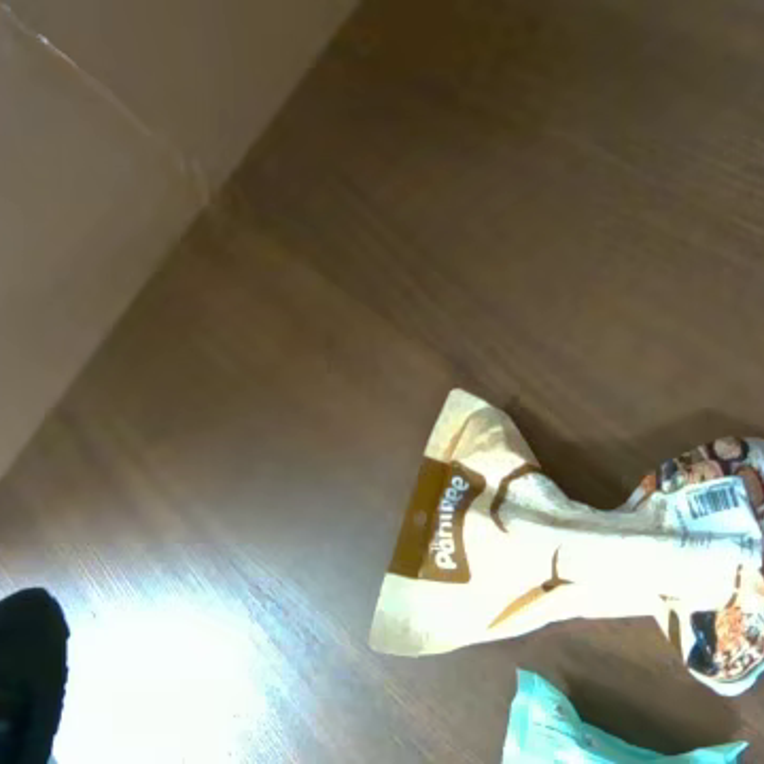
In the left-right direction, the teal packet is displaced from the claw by 47 millimetres to the right.
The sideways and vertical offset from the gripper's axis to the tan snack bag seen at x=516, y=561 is 34 millimetres to the right and 169 millimetres down.
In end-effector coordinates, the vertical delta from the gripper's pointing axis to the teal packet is 230 millimetres down.
